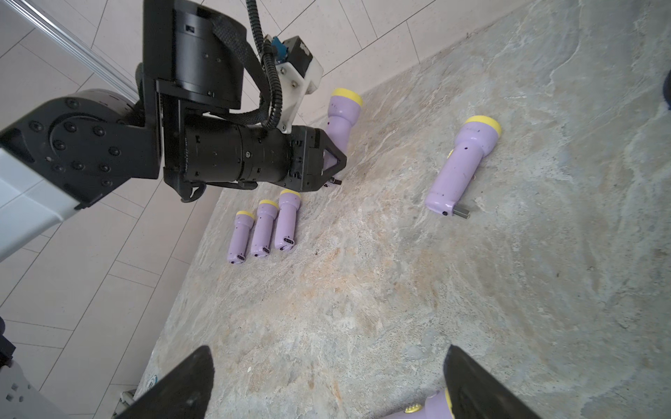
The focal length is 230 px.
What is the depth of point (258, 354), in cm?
40.0
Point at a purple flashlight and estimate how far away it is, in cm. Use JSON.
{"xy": [478, 134], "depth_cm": 29.0}
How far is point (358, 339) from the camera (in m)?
0.308
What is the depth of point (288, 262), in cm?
45.7
